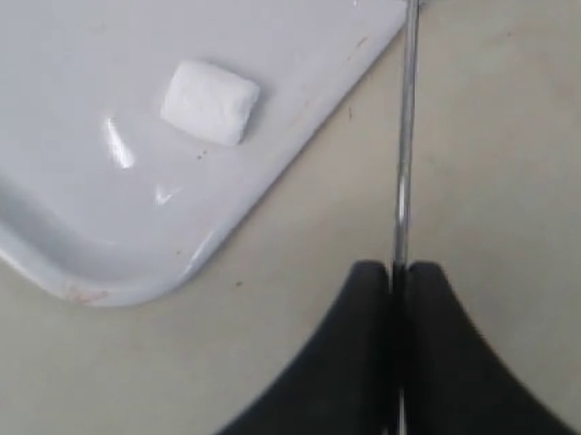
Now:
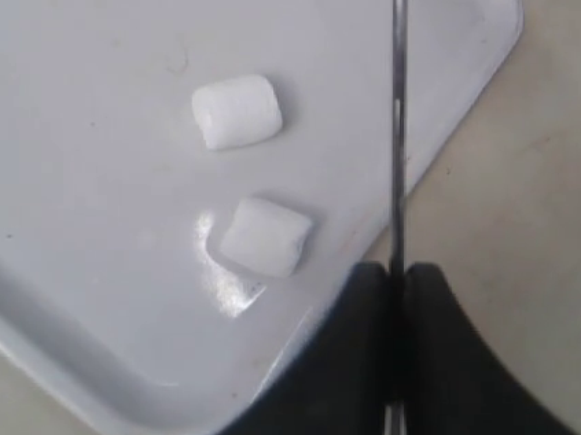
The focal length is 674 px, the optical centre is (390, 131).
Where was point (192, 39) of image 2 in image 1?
out of view
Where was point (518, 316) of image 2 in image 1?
[474, 202]
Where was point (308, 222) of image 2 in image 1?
[255, 89]
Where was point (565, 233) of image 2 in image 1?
[523, 127]
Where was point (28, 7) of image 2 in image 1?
out of view
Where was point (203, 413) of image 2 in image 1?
[144, 271]
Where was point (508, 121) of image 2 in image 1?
[468, 14]
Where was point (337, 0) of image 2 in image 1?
out of view
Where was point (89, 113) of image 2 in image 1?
out of view
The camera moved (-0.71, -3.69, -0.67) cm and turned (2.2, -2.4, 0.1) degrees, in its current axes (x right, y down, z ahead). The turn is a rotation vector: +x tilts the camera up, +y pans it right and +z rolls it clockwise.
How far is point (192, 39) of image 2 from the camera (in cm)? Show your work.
Match in image 1: out of view, so can't triangulate
Depth by eye ≈ 24.9 cm
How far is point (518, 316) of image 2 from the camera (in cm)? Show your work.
Match in image 1: (474, 202)
Lens distortion: small
Without the rotation = (474, 202) rotated by (-2.2, 2.4, -0.1) degrees = (503, 229)
Shift in y = 229 − 316 = -87 px
Pixels from centre = 229 − 131 = 98 px
Depth = (focal length × move down − pixels from centre × move ahead) / shift = (674 × (-3.69) − 98 × (-0.67)) / (-87) = (-2487.06 − (-65.66)) / (-87) = -2421.4 / (-87) = 27.8 cm
